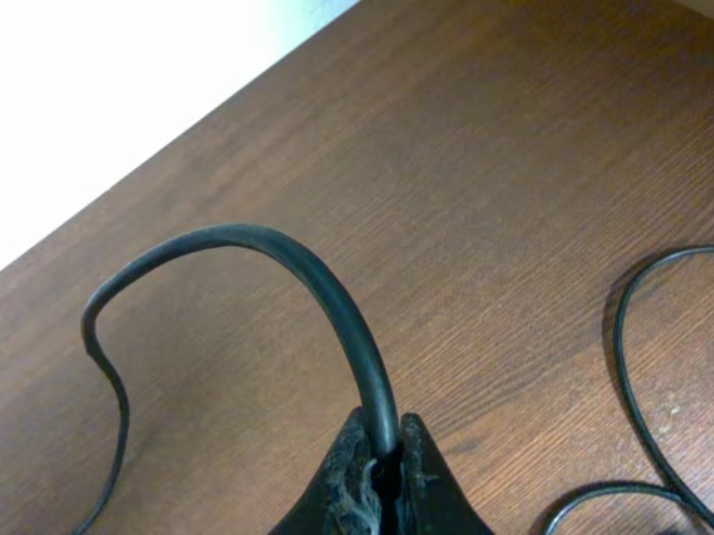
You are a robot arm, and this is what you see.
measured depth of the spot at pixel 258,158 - 19 inches.
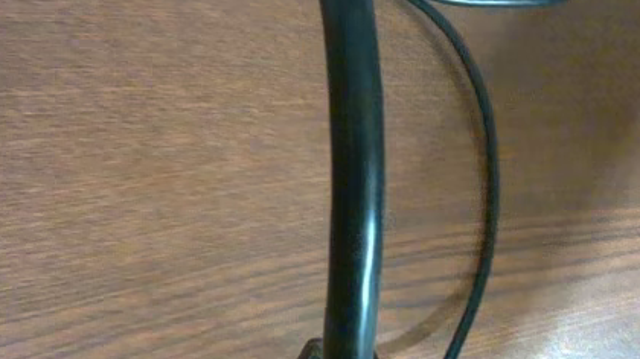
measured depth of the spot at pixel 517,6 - 11 inches.
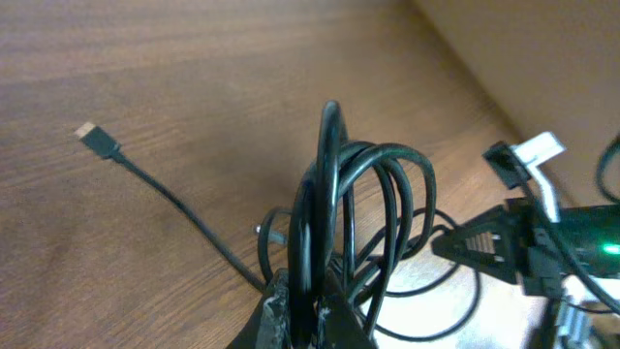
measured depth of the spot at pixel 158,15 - 16 inches.
